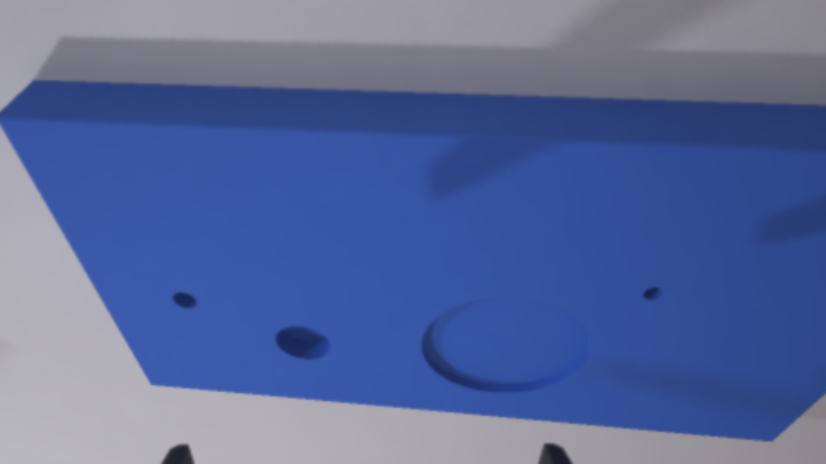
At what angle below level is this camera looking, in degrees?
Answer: 47 degrees
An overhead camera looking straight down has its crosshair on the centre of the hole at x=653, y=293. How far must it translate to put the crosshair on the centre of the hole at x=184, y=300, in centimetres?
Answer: 12.4 centimeters
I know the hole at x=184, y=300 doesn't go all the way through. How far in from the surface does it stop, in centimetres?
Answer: 0.4 centimeters
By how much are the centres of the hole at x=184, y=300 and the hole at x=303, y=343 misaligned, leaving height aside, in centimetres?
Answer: 3.7 centimeters
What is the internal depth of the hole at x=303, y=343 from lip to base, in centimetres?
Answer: 0.7 centimeters
